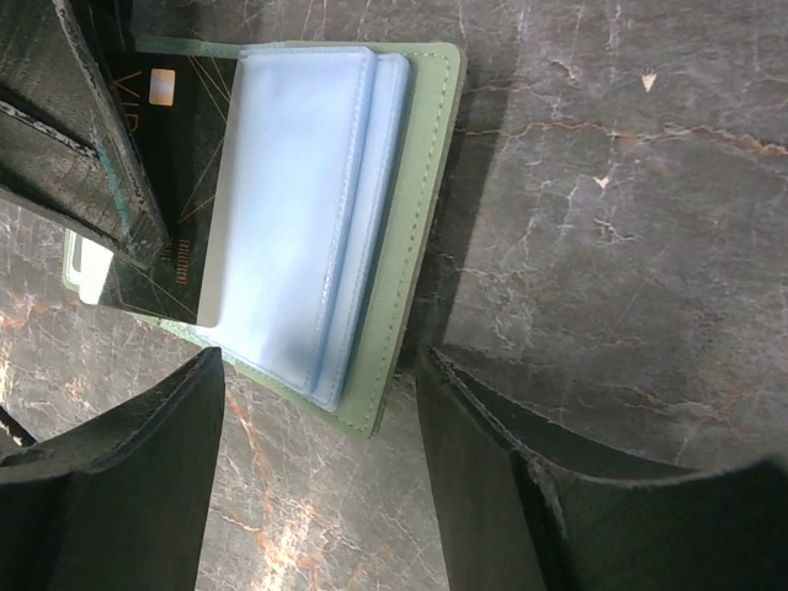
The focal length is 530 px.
distance from camera to the black card - 17cm
the black card left/right of gripper - left
